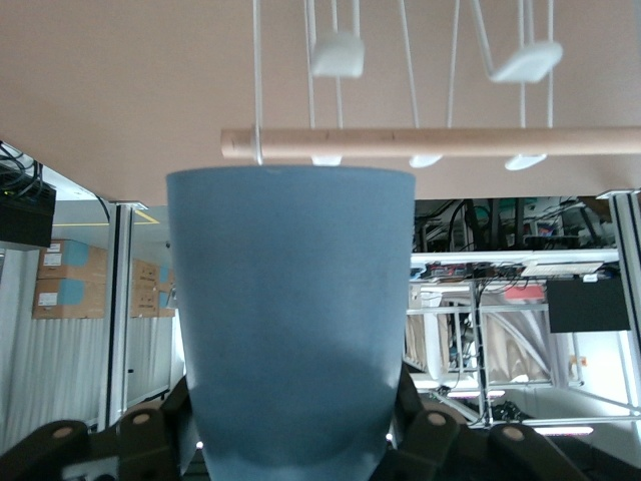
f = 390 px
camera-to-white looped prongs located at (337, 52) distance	20.9 cm
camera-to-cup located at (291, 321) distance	9.8 cm
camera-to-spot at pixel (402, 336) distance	12.0 cm
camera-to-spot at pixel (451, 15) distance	34.0 cm
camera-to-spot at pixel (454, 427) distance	10.9 cm
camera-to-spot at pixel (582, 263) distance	200.7 cm
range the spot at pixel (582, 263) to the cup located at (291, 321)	234.4 cm
